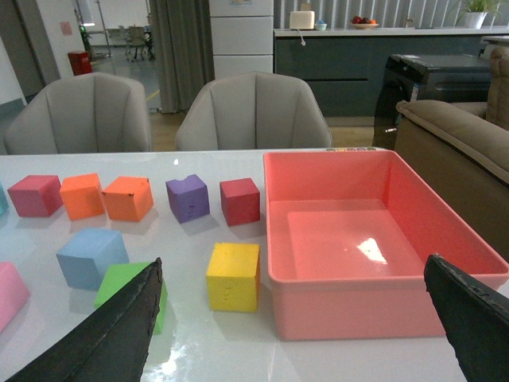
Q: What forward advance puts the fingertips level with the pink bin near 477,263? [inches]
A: 8 in
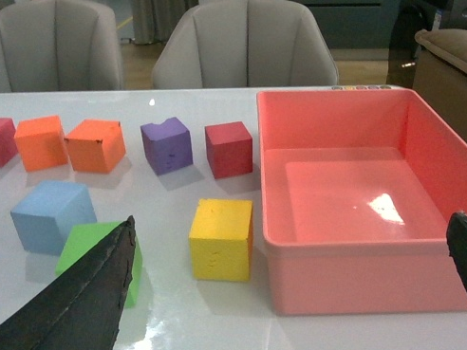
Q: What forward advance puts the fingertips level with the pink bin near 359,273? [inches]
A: 6 in
